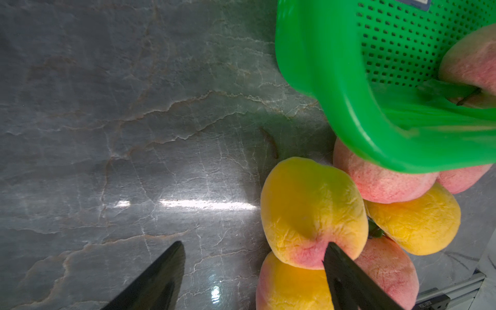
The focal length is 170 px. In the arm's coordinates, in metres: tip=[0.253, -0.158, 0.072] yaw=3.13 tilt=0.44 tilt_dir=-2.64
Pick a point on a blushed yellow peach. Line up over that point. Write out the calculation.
Blushed yellow peach: pixel (311, 212)
Where the gripper would land: (224, 197)
Gap right in the image ≈ 0.040 m
Gap up in the image ≈ 0.012 m (as if seen from straight overhead; perspective puts the point's pixel below the landing spot)
Image right, in the arm's axes = (cos(yaw), sin(yaw)) = (cos(3.13), sin(3.13)) = (-1.000, 0.012)
Image up, in the arm's axes = (-sin(yaw), cos(yaw)) = (-0.012, -1.000)
Move = gap right × image right + gap up × image up = 0.040 × (-1.000, 0.012) + 0.012 × (-0.012, -1.000) = (-0.040, -0.012) m
New position = tip + move = (0.253, -0.158) + (-0.040, -0.012) = (0.213, -0.170) m
Distance to move = √((-0.040)² + (-0.012)²) = 0.042 m
Lined up before the move (within 0.02 m)? 0.042 ≥ 0.02, so no
